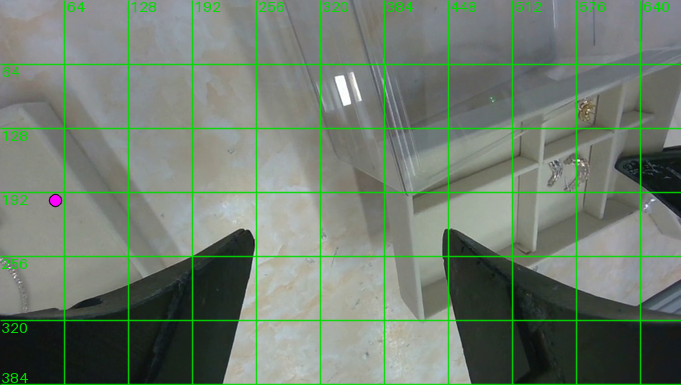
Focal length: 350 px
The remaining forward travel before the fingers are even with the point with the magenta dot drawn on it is 0.048 m.
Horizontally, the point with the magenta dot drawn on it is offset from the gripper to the left.
